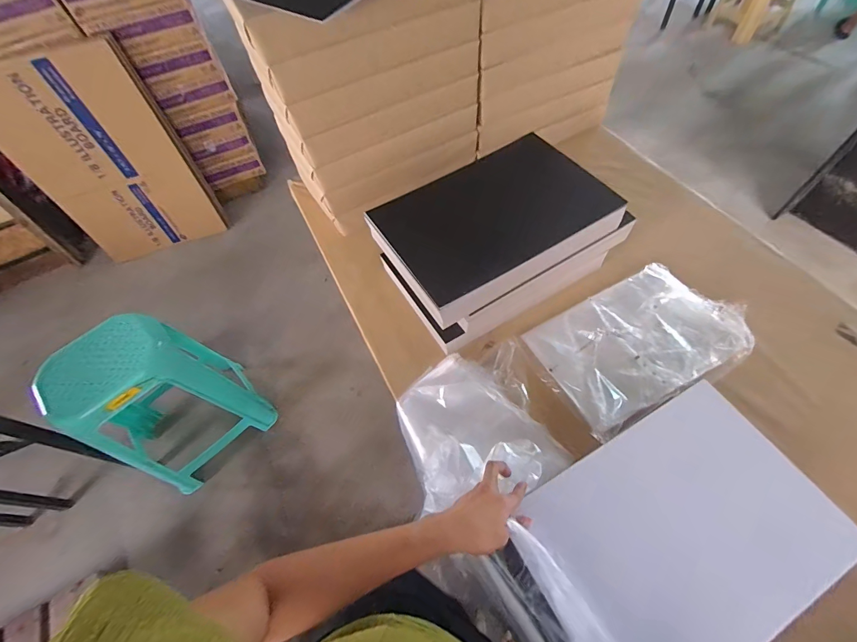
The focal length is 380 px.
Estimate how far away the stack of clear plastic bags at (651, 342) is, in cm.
67.1
